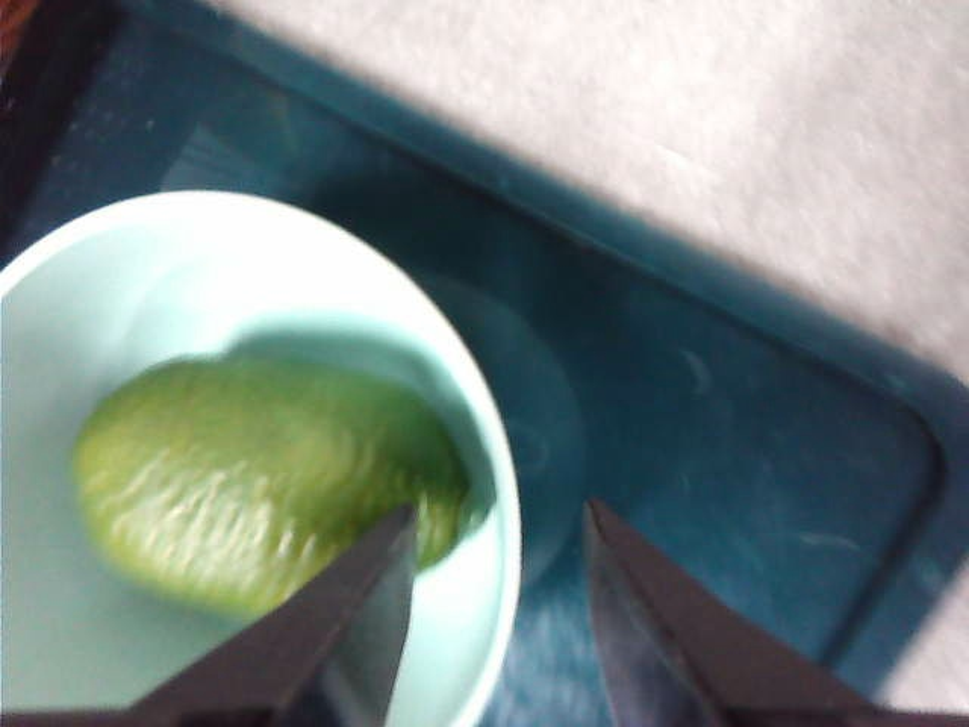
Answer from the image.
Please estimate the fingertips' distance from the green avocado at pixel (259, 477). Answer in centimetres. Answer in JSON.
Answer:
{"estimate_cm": 5}
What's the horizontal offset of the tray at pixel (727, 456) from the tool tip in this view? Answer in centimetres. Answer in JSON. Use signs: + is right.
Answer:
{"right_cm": 5}
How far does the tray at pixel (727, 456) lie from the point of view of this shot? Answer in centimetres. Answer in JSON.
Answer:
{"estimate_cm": 16}
